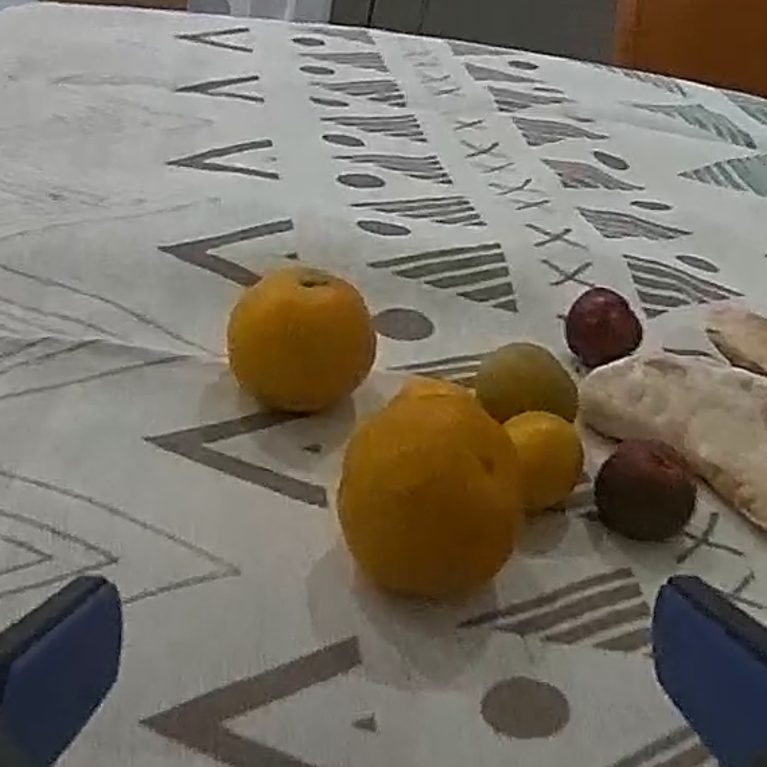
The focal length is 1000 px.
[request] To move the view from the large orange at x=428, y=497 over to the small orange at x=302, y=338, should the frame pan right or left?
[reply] Left.
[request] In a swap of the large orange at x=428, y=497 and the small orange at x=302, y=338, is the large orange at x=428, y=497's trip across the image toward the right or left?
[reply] Left.
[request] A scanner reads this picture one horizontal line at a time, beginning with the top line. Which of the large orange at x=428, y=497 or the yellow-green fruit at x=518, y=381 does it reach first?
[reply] The yellow-green fruit.
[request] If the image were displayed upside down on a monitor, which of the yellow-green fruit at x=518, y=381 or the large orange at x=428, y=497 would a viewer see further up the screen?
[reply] The large orange.
